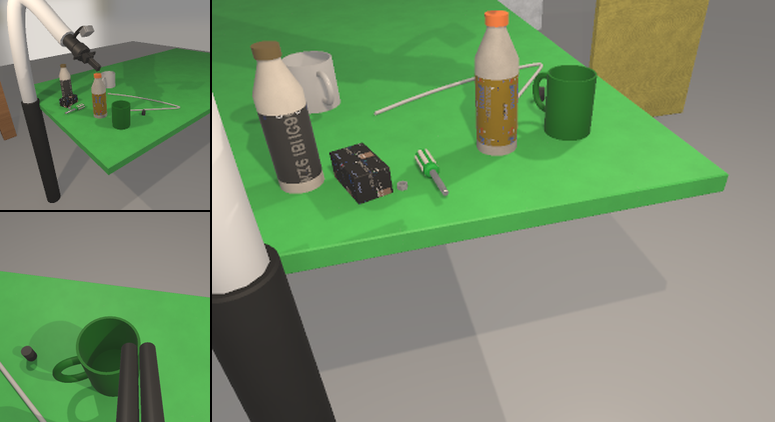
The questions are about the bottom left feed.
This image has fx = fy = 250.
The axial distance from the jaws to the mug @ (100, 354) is 0.193 meters.
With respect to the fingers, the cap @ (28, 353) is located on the left.
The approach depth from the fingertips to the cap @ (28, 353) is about 0.179 meters.
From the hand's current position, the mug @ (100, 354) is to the left.
